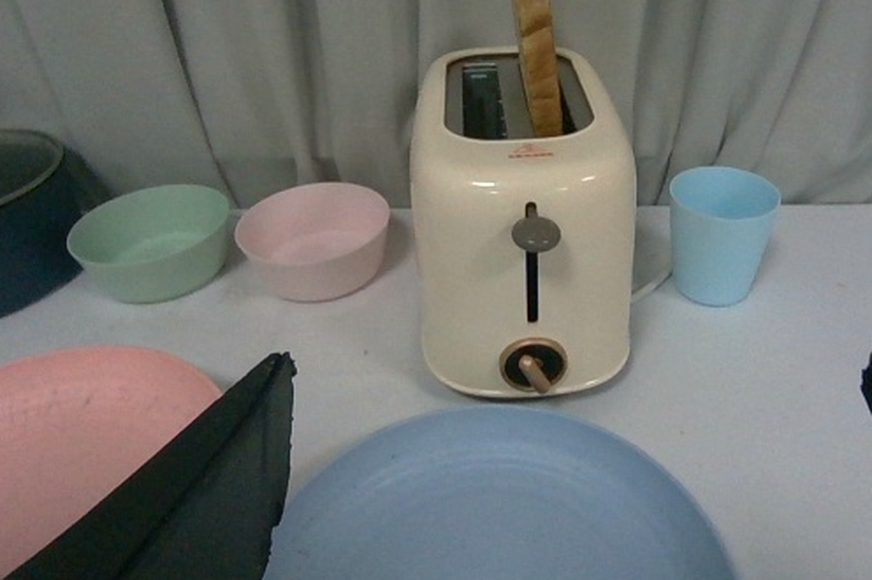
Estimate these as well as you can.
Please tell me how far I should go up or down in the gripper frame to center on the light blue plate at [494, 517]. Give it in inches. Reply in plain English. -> In the gripper's own frame, the vertical correction needed to align with the light blue plate at [494, 517] is 9.9 in down.
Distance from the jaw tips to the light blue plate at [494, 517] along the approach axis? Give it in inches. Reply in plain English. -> I'd say 6.0 in.
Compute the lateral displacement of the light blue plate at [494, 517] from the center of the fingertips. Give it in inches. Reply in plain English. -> 0.3 in to the left to line up with the light blue plate at [494, 517].
